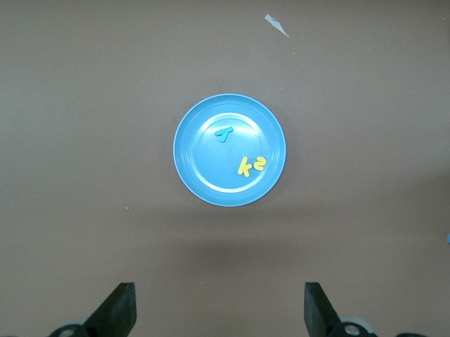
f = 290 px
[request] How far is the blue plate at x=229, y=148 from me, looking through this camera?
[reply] 52.1 cm.
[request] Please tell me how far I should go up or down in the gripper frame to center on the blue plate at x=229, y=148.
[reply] 8.9 cm up.
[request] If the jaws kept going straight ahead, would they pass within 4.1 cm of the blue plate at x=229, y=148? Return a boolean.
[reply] False
